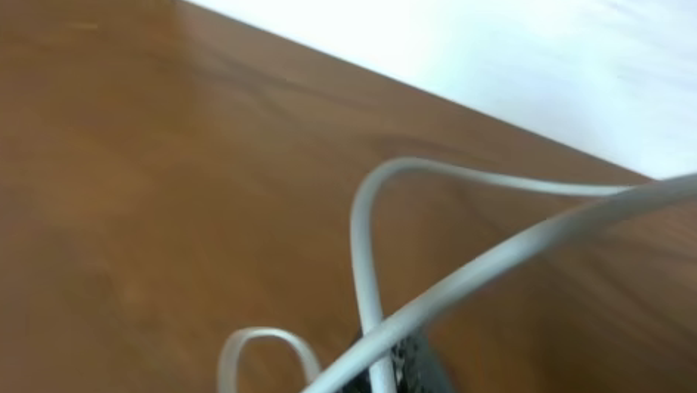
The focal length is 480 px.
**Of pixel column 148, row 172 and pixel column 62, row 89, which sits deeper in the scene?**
pixel column 62, row 89

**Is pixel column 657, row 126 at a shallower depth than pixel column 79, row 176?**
yes

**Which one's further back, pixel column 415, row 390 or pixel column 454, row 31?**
pixel column 454, row 31

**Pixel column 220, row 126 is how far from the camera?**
around 19.8 inches

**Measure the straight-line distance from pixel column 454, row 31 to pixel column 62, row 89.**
around 18.2 inches

